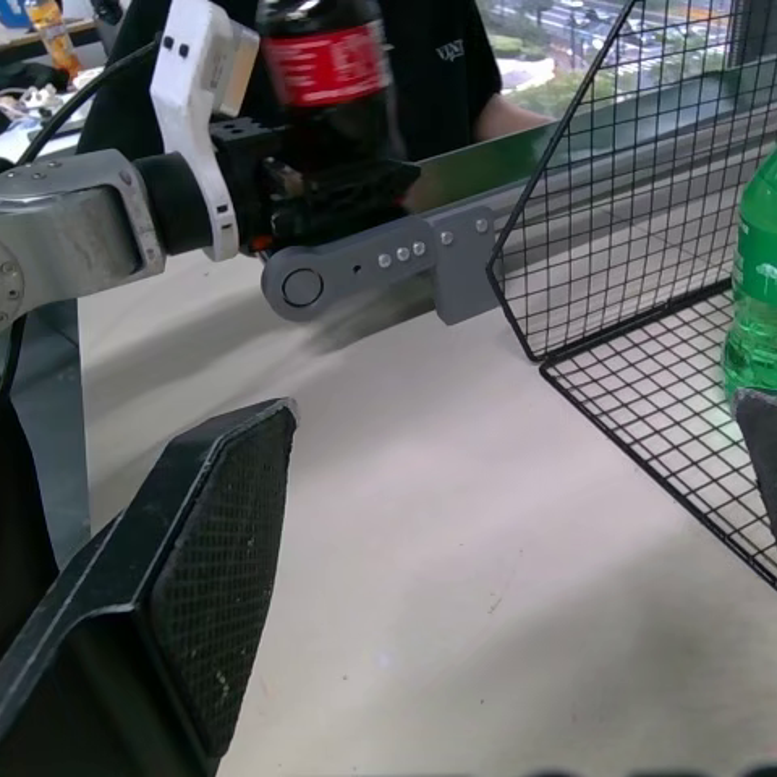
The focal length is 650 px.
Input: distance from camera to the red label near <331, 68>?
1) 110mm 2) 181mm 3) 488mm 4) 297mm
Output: 4
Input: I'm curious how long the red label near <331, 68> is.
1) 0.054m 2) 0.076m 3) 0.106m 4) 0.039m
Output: 1
